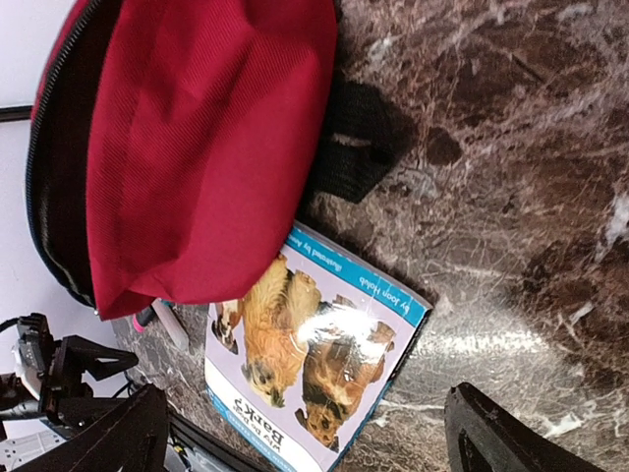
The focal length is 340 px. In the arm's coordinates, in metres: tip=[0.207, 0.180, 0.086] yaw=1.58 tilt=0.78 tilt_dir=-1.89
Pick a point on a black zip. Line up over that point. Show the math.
Black zip: at (85, 17)
Going straight down, the gripper lands at: (413, 326)
Offset right in the picture ≈ -0.078 m
Offset up in the picture ≈ 0.134 m
Picture right, in the arm's axes = (cos(yaw), sin(yaw)) = (cos(1.58), sin(1.58)) = (-0.009, 1.000)
Picture up, in the arm's axes = (-sin(yaw), cos(yaw)) = (-1.000, -0.009)
Move = offset right · picture right + offset up · picture up = -0.078 · (-0.009, 1.000) + 0.134 · (-1.000, -0.009) = (-0.133, -0.079) m
Target = tip + move = (0.207, 0.180) + (-0.133, -0.079) = (0.074, 0.101) m
Distance to move = √((-0.133)² + (-0.079)²) = 0.155 m
Already lined up (within 0.02 m)? 0.155 ≥ 0.02, so no
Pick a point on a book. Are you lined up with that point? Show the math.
Book: at (305, 353)
Going straight down, the gripper lands at: (413, 326)
Offset right in the picture ≈ -0.066 m
Offset up in the picture ≈ -0.040 m
Picture right, in the arm's axes = (cos(yaw), sin(yaw)) = (cos(1.58), sin(1.58)) = (-0.009, 1.000)
Picture up, in the arm's axes = (-sin(yaw), cos(yaw)) = (-1.000, -0.009)
Move = offset right · picture right + offset up · picture up = -0.066 · (-0.009, 1.000) + (-0.040) · (-1.000, -0.009) = (0.041, -0.066) m
Target = tip + move = (0.207, 0.180) + (0.041, -0.066) = (0.248, 0.114) m
Distance to move = √(0.041² + (-0.066)²) = 0.078 m
Lined up (within 0.02 m)? 0.078 ≥ 0.02, so no
